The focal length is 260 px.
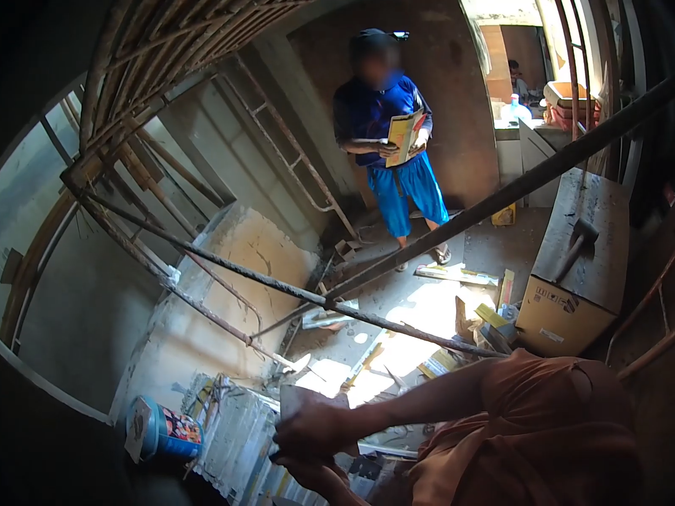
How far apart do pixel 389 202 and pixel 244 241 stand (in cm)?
94.9

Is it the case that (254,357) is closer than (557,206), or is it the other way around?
(557,206)

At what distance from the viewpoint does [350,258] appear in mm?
2117

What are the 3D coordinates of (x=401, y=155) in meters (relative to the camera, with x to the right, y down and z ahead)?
(0.281, -0.439, 1.078)

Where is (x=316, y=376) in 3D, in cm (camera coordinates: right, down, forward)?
(-14.4, 81.2, 156.9)

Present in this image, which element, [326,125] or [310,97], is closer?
[310,97]

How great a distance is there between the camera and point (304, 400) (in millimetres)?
424

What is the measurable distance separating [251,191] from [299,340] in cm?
112.0

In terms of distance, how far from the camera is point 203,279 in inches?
54.95

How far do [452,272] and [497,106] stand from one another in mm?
2181

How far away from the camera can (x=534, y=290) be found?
2.383 ft

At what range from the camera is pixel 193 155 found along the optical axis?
1.327 metres

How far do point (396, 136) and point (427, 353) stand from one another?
1166mm

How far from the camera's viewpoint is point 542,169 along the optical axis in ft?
0.612

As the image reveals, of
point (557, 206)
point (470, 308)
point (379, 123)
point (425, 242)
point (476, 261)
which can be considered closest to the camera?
point (425, 242)

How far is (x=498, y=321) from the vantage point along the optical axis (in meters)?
1.087

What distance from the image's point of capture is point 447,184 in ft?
6.074

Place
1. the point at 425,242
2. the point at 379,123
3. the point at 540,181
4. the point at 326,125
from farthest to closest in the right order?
1. the point at 326,125
2. the point at 379,123
3. the point at 425,242
4. the point at 540,181

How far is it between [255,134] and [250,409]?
156.5cm

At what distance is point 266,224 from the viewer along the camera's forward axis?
178.8 cm

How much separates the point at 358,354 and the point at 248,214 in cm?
115.4

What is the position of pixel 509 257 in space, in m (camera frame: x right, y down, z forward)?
(1.164, 0.025, 1.484)
